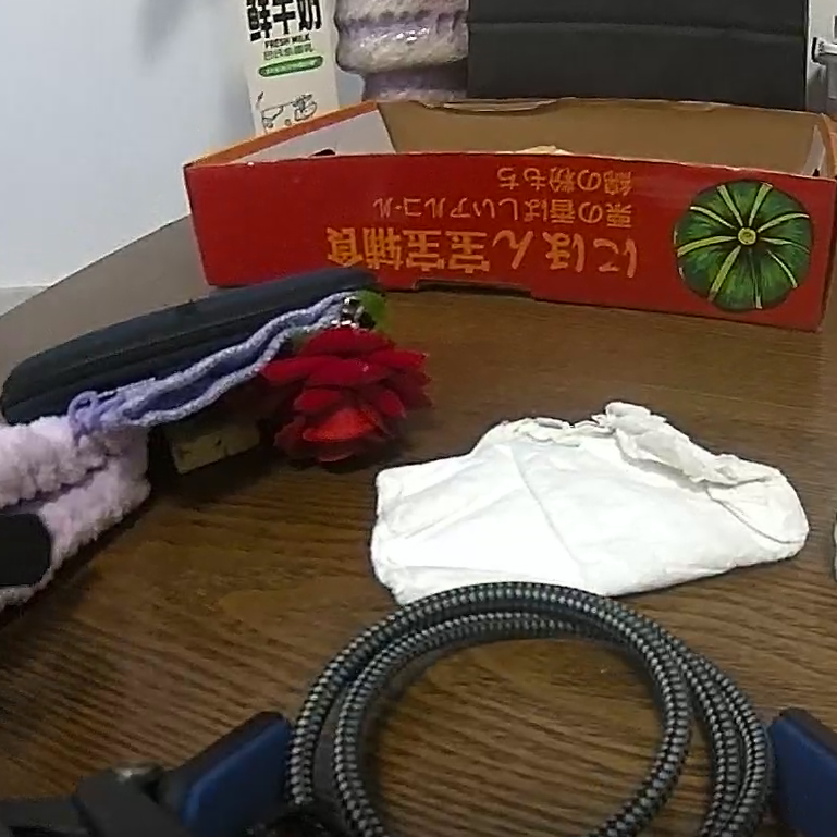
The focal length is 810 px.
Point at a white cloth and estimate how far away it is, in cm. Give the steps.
Pixel: (612, 506)
Edge pixels: (372, 543), (776, 470)
Apparent size = sqrt((776 - 372)^2 + (543 - 470)^2) = 411 px
Actual size: about 11.3 cm
Depth = focal length * actual size / apparent size = 810 * 11.3 / 411 = 22.3 cm
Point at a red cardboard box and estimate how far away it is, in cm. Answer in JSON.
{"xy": [666, 207], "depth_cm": 31.8}
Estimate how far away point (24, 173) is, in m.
0.88
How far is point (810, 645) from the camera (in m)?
0.18
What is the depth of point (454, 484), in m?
0.23
